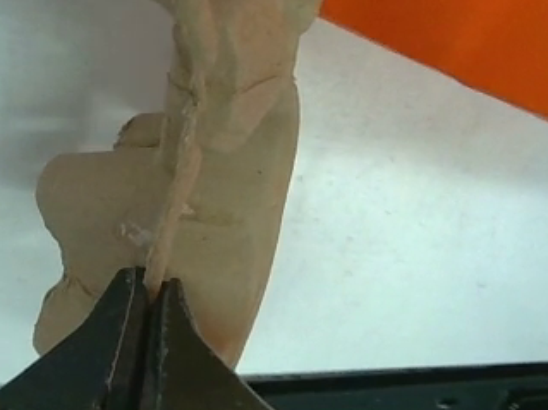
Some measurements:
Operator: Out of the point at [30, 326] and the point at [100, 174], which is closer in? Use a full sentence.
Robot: Between the point at [30, 326] and the point at [100, 174], the one closer to the camera is the point at [100, 174].
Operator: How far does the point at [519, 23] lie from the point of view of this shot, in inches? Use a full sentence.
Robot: From the lens, the point at [519, 23] is about 6.2 in away.
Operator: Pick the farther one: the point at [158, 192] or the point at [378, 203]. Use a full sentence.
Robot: Between the point at [158, 192] and the point at [378, 203], the more distant from the lens is the point at [378, 203].
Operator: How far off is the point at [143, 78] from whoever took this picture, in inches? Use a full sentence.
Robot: From the lens, the point at [143, 78] is about 9.6 in away.
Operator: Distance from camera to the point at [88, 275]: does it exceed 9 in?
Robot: Nope.
